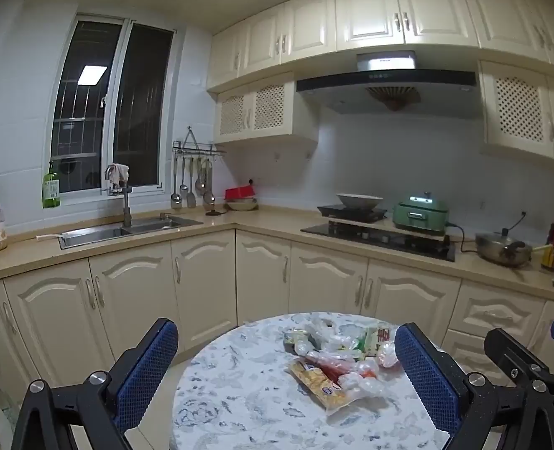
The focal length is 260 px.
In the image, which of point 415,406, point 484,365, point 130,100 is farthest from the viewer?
point 130,100

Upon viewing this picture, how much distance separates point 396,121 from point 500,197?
750 millimetres

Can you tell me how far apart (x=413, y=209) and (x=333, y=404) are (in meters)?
0.92

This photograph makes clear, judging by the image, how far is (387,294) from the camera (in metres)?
0.98

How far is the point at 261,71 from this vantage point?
1.55 metres

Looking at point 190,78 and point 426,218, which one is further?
point 190,78

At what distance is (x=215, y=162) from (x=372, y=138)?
3.761ft

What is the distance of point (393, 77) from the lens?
97.9 cm

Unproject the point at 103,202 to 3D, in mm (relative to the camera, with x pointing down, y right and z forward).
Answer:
(-154, -1073, 1383)

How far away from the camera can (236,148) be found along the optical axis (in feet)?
6.71

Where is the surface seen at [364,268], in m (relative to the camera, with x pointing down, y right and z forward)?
(0.180, 0.362, 1.046)

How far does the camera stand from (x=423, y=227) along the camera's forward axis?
0.97m

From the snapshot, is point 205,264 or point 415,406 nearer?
point 415,406

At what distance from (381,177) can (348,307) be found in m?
0.83

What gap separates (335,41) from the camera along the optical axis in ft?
3.73

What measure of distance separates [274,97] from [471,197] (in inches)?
53.45

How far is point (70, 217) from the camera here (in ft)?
4.02

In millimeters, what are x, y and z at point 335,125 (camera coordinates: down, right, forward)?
(-682, 393, 1681)

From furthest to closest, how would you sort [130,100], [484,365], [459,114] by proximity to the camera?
[130,100]
[459,114]
[484,365]

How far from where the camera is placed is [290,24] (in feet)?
4.31

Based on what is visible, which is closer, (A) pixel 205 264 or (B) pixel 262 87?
(A) pixel 205 264

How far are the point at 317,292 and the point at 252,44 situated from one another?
5.499 feet

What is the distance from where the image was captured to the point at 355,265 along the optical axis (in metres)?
1.08
